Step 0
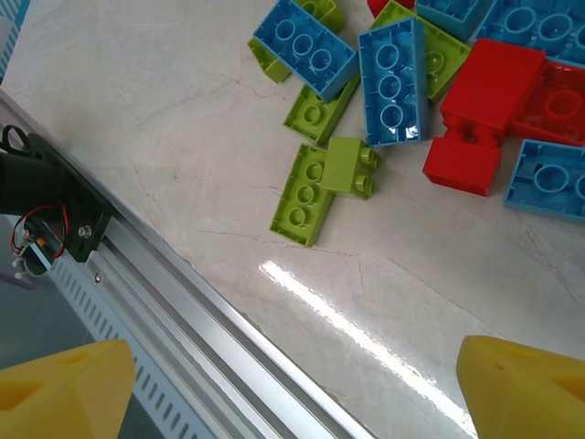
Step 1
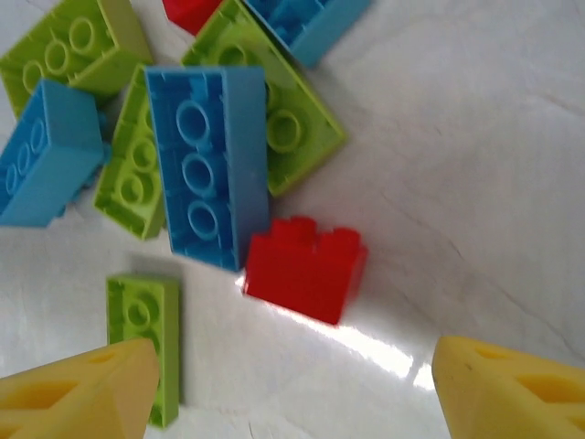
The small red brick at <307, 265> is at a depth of 105 mm.
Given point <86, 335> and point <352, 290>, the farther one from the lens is point <86, 335>.
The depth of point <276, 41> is 120 mm.
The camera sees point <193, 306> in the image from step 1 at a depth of 156 mm.
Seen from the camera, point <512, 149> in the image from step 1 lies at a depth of 108 mm.
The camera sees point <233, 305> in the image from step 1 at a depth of 149 mm.
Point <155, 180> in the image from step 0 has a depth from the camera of 331 mm.
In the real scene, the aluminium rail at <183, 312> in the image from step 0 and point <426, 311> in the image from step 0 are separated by 191 mm, point to point.
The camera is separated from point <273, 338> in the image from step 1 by 144 mm.
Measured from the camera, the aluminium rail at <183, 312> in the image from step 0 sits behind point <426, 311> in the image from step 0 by 92 mm.
